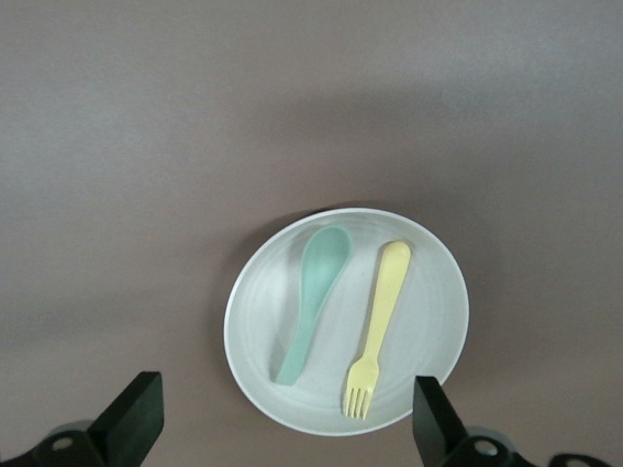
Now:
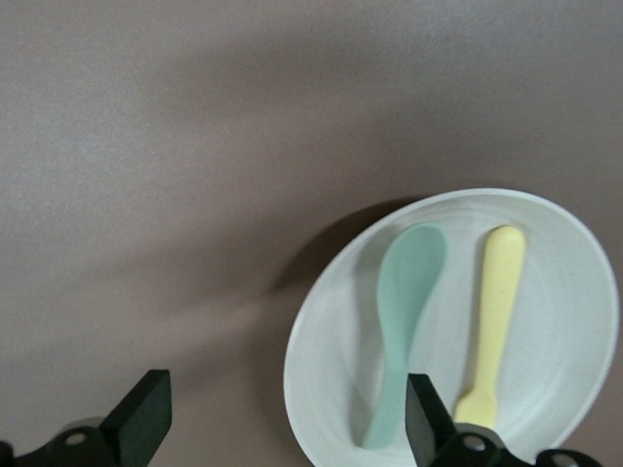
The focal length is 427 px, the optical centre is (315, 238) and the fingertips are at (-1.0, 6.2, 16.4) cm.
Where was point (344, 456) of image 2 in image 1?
[261, 384]
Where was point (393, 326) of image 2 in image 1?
[308, 296]
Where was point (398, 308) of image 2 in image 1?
[312, 283]
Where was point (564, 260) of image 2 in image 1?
[438, 274]
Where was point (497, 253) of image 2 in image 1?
[389, 258]
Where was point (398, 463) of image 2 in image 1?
[299, 400]
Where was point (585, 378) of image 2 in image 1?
[444, 363]
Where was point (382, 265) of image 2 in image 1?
[304, 249]
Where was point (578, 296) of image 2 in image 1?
[446, 302]
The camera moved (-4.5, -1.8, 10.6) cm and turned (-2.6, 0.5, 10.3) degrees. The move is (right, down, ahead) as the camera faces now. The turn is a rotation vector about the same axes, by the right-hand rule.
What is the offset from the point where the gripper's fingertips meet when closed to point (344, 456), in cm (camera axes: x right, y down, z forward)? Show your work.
Same point in image 1: (261, 384)
Lens distortion: small
With the camera's turn undone = (261, 384) rotated by (2.6, -0.5, -10.3) degrees = (283, 370)
Disparity in y = 370 - 456 = -86 px
Pixels from centre = 370 - 238 = 132 px
Depth = (focal length * move down - pixels from centre * move ahead) / disparity = (427 * (-1.8) - 132 * 10.6) / (-86) = (-768.6 - 1399.2) / (-86) = -2167.8 / (-86) = 25.2 cm
Right of the camera = (x - centre x) * depth / focal length = (344 - 315) * 25.2 / 427 = 1.7 cm
Down from the camera = (y - centre y) * depth / focal length = (456 - 238) * 25.2 / 427 = 12.9 cm
Offset = (right, down, depth) - fingertips = (1.7, 12.9, 25.2) - (-1.0, 6.2, 16.4) = (2.7, 6.7, 8.8) cm
Between the fingers? no
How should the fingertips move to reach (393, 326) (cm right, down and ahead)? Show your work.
Same point in image 1: (308, 296)
Lens distortion: small
With the camera's turn undone = (308, 296) rotated by (2.6, -0.5, -10.3) degrees = (313, 277)
Disparity in x = 313 - 393 = -80 px
Pixels from centre = 313 - 315 = -2 px
Depth = (focal length * move right - pixels from centre * move ahead) / disparity = (427 * (-4.5) - (-2) * 10.6) / (-80) = (-1921.5 - (-21.2)) / (-80) = -1900.3 / (-80) = 23.8 cm
Right of the camera = (x - centre x) * depth / focal length = (393 - 315) * 23.8 / 427 = 4.3 cm
Down from the camera = (y - centre y) * depth / focal length = (326 - 238) * 23.8 / 427 = 4.9 cm
Offset = (right, down, depth) - fingertips = (4.3, 4.9, 23.8) - (-1.0, 6.2, 16.4) = (5.3, -1.3, 7.4) cm
Between the fingers? no
